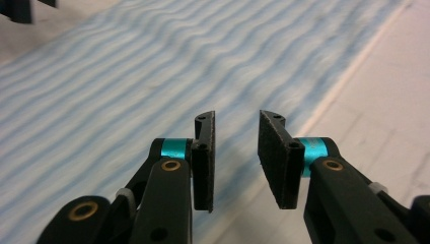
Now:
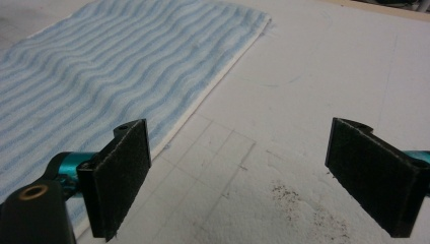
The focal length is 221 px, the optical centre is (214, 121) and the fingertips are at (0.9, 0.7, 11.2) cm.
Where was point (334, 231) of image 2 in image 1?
out of view
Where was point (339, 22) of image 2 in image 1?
out of view
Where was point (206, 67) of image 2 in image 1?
[340, 44]
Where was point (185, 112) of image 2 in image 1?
[324, 98]
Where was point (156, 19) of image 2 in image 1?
out of view
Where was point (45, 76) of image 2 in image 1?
[150, 40]
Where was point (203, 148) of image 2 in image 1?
[356, 148]
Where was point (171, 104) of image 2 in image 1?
[303, 86]
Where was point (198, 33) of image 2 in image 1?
[321, 1]
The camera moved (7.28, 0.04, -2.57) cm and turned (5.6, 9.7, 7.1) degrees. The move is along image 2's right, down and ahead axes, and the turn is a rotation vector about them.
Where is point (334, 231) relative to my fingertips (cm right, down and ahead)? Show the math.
Same point in image 1: out of view, so can't triangulate
Estimated depth ≈ 12.5 cm
Right of the camera = (x − centre x) × depth ÷ focal length = (334 − 214) × 12.5 ÷ 221 = 6.8 cm
Down from the camera = (y − centre y) × depth ÷ focal length = (231 − 121) × 12.5 ÷ 221 = 6.2 cm
From the fingertips = (right, down, depth) − fingertips = (6.8, 6.2, 12.5) − (0.9, 0.7, 11.2) = (5.9, 5.5, 1.3) cm
If I closed now, would that point be between the fingertips? no
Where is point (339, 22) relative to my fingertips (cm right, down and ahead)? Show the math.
Same point in image 1: out of view, so can't triangulate
Estimated depth ≈ 27.0 cm
Right of the camera ≈ 15.4 cm
Down from the camera ≈ -12.2 cm
From the fingertips = (right, down, depth) − fingertips = (15.4, -12.2, 27.0) − (0.9, 0.7, 11.2) = (14.5, -12.9, 15.8) cm
If I closed now, would that point be between the fingertips? no
